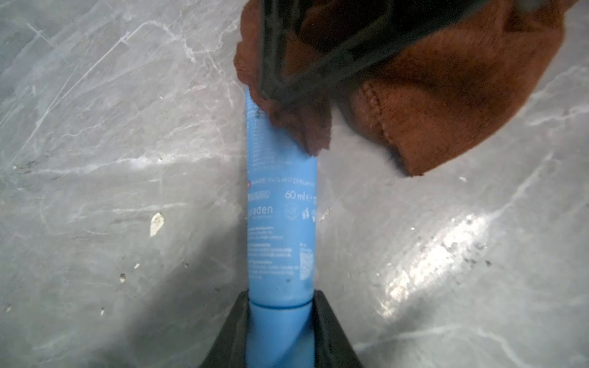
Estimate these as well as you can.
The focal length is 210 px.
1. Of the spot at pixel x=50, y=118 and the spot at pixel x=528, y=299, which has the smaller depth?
Pretty sure it's the spot at pixel x=528, y=299.
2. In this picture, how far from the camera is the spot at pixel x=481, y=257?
The spot at pixel x=481, y=257 sits about 9.3cm away.
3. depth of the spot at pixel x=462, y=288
Its depth is about 9.2cm.
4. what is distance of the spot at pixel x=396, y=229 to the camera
Depth: 10.1cm.
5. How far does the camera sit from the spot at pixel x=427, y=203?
It's about 10.0cm away.
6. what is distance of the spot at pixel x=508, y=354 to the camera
It's roughly 8.5cm from the lens.
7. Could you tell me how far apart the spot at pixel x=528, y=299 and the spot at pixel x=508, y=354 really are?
Estimated: 2.3cm.
